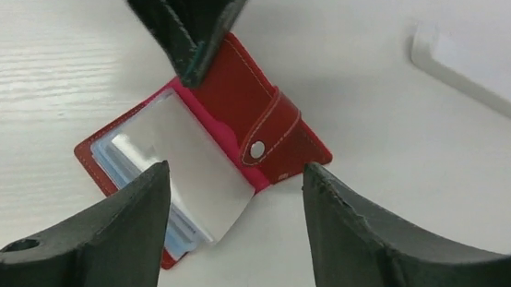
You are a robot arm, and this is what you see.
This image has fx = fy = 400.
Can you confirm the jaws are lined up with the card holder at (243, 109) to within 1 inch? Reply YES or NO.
NO

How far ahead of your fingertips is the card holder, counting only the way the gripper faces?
about 3.3 inches

